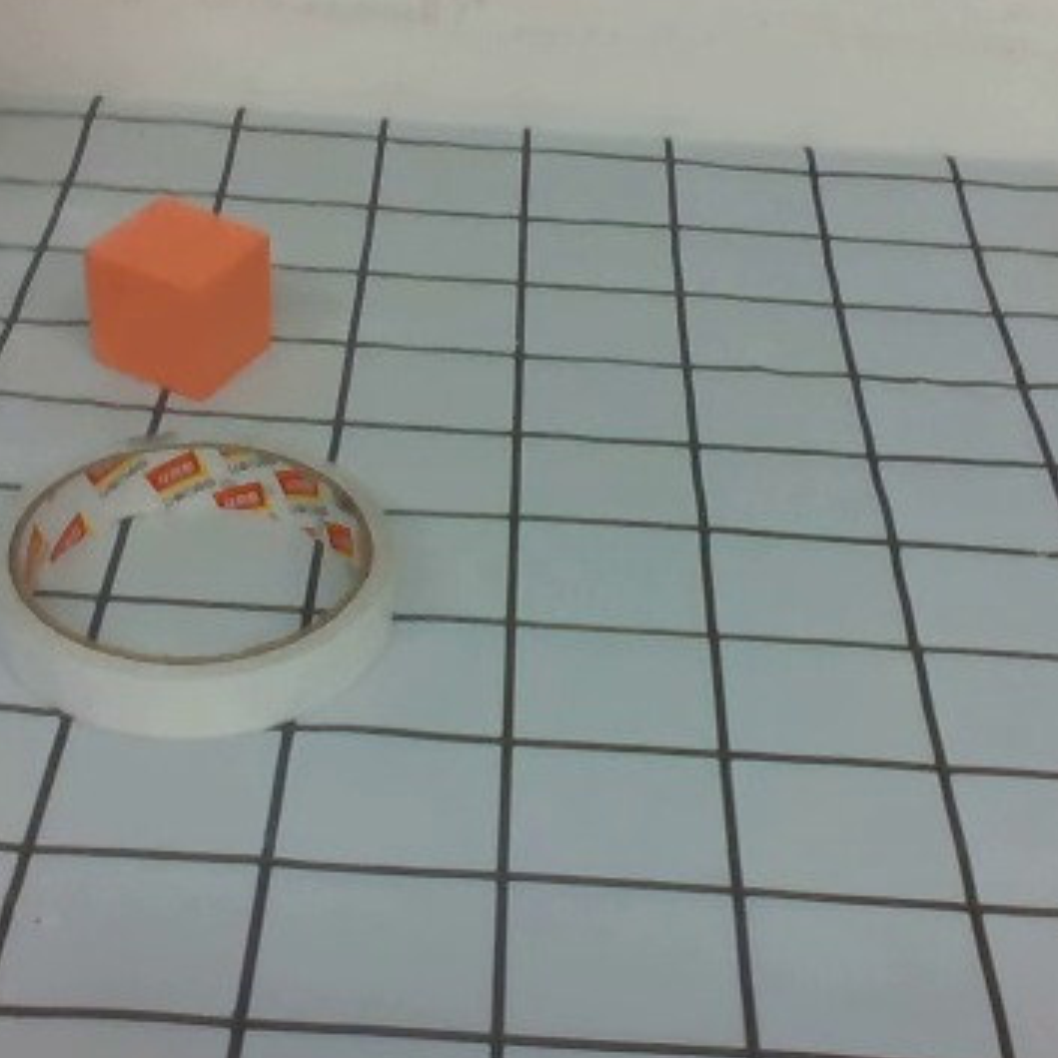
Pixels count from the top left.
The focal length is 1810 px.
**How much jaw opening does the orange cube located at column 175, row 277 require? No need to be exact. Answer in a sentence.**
I'd say 2 inches.

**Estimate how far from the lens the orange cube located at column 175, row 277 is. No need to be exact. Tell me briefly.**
Estimated at 19 inches.

